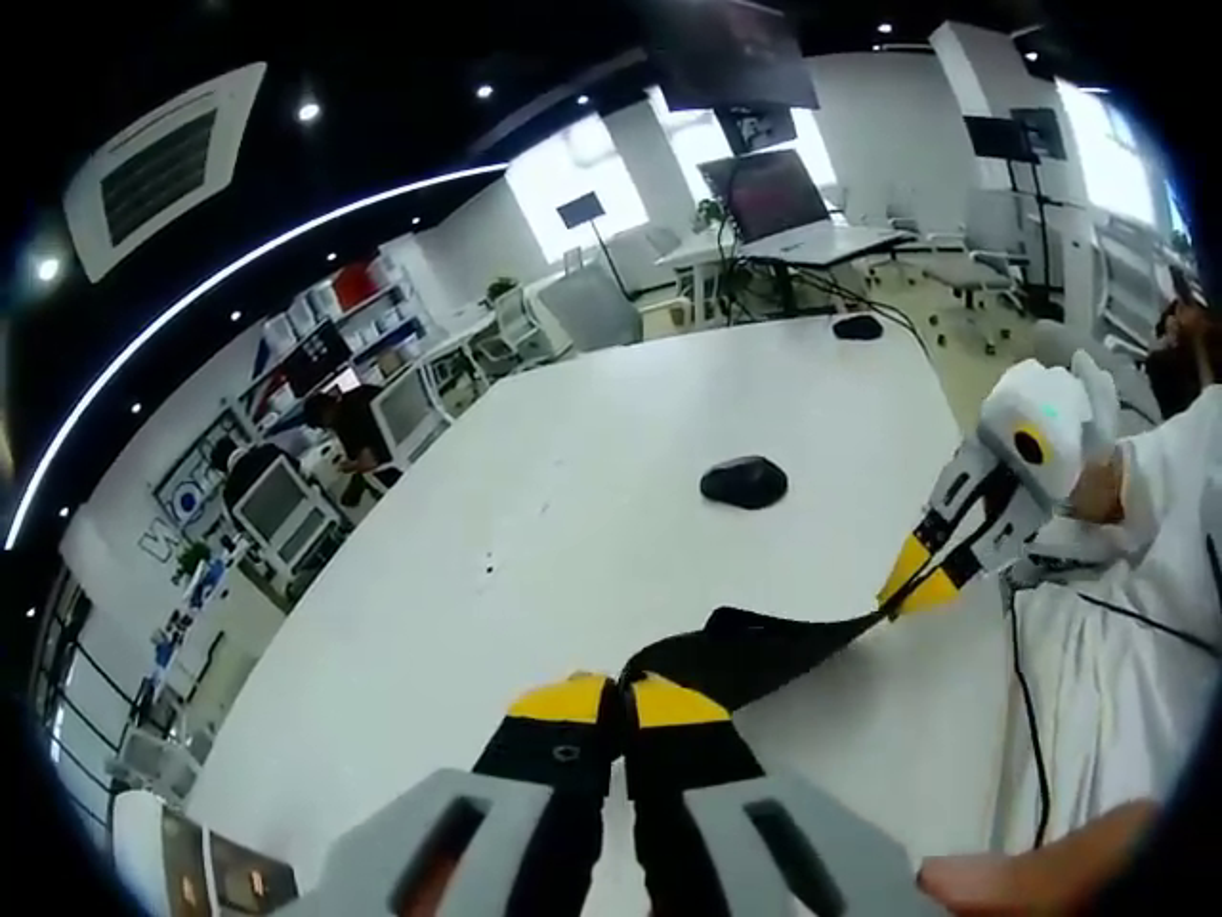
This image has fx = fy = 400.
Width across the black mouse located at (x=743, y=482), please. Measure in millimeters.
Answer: 57 mm
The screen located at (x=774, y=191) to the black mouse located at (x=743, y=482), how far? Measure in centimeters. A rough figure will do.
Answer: 82 cm
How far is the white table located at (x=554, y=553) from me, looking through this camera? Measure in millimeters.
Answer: 504 mm
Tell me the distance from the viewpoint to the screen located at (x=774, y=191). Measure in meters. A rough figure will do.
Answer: 0.74 m
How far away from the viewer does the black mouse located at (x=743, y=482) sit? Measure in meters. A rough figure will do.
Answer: 0.42 m
